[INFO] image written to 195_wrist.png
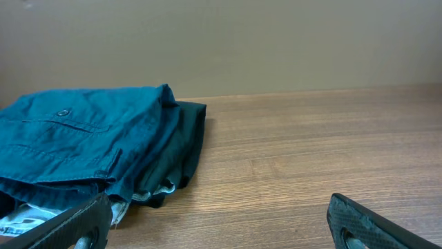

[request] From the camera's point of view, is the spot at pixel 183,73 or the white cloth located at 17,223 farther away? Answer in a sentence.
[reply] The spot at pixel 183,73 is more distant.
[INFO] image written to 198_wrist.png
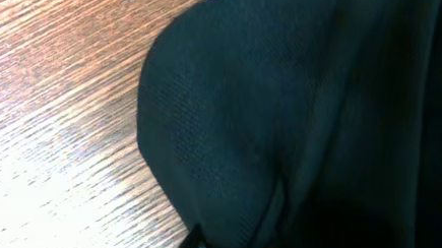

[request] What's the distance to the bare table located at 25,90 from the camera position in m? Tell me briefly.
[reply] 0.120 meters from the camera.
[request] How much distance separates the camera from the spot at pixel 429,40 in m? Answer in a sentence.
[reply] It's roughly 0.114 meters from the lens.
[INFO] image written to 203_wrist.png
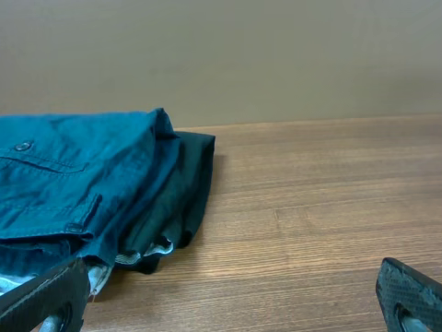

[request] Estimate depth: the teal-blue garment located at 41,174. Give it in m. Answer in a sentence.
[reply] The teal-blue garment located at 41,174 sits about 0.296 meters away.
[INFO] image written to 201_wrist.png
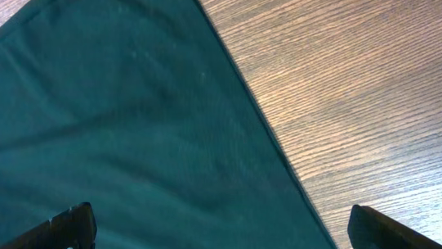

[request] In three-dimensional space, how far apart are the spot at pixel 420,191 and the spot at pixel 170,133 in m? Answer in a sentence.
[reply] I get 0.209 meters.
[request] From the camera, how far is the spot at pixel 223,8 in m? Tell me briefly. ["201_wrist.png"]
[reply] Estimated at 0.219 meters.
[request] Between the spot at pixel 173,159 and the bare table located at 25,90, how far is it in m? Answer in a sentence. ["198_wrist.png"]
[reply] I'd say 0.060 meters.
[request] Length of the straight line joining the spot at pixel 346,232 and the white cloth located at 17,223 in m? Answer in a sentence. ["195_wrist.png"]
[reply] The distance is about 0.331 meters.
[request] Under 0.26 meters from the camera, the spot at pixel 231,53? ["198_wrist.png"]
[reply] Yes.
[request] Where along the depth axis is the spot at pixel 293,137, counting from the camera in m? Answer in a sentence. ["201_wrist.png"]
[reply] The camera is 0.218 meters from the spot at pixel 293,137.
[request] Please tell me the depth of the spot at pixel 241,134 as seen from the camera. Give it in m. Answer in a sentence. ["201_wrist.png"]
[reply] It's roughly 0.227 meters from the lens.
